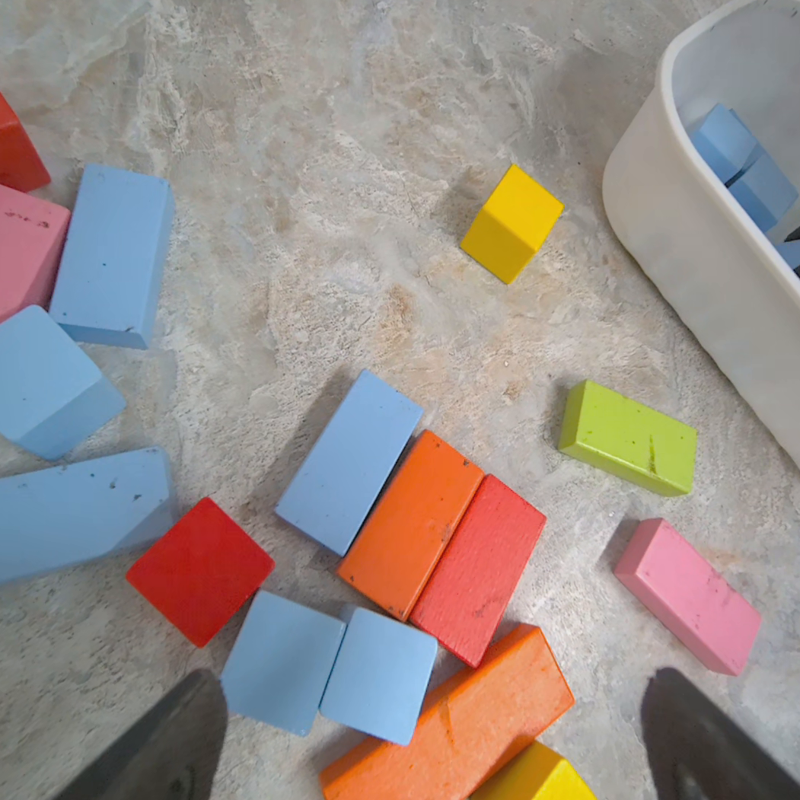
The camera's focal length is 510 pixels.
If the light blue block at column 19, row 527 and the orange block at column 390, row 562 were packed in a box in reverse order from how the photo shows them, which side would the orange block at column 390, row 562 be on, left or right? Left
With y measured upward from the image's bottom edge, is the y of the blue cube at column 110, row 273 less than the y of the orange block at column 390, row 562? No
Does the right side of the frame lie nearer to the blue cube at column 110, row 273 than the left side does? No
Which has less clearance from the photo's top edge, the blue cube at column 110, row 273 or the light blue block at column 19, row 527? The blue cube
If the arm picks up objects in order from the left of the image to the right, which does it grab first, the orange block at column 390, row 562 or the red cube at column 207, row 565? The red cube
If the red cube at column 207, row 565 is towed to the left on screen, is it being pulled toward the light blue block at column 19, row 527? Yes
